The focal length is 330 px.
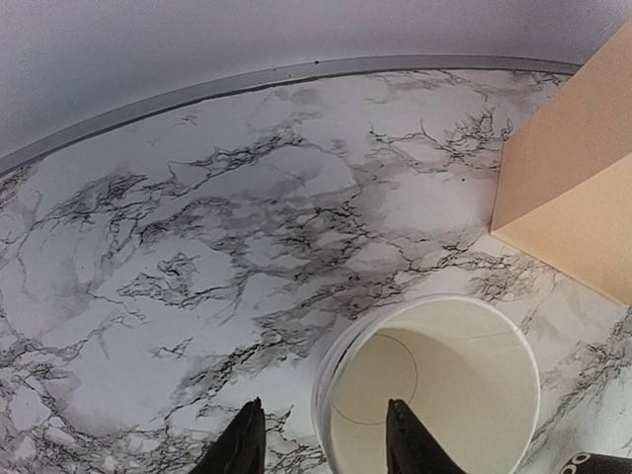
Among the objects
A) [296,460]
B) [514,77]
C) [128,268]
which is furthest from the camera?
[514,77]

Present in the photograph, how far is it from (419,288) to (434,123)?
0.162 metres

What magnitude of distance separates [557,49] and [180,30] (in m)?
0.497

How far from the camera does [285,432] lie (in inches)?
8.64

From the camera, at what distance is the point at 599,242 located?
19.9 cm

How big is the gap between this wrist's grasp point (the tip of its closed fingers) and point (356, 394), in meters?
0.117

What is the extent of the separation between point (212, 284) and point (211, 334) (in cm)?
3.7

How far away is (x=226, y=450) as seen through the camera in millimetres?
65

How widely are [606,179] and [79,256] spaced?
15.37 inches

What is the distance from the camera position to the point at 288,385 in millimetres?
229

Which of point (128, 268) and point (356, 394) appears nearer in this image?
point (356, 394)

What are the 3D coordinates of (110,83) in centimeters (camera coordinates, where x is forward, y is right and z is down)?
(25.5, -20.7, -15.6)

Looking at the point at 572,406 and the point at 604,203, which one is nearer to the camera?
the point at 604,203

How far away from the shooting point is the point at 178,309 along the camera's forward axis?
0.770 ft

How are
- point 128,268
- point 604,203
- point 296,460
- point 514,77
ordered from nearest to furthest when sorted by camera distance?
point 604,203
point 296,460
point 128,268
point 514,77

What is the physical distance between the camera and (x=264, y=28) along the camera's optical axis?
260mm

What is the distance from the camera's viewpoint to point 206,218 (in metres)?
0.255

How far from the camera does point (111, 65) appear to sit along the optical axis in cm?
23.6

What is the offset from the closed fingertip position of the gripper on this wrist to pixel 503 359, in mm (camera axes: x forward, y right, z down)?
(21, 71, -7)

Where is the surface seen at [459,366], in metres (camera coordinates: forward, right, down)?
(0.139, 0.064, 0.057)

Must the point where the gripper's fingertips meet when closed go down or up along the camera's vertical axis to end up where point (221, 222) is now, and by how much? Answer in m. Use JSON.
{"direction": "up", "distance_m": 0.070}

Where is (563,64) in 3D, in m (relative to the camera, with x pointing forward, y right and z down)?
(0.373, 0.375, -0.278)

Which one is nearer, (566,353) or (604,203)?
(604,203)

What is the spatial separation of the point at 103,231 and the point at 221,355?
0.481 feet

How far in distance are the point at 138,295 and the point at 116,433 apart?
11.7 cm

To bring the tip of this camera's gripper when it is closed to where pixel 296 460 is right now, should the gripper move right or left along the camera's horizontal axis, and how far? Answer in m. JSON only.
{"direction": "left", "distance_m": 0.020}

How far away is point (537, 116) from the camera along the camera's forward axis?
239 mm
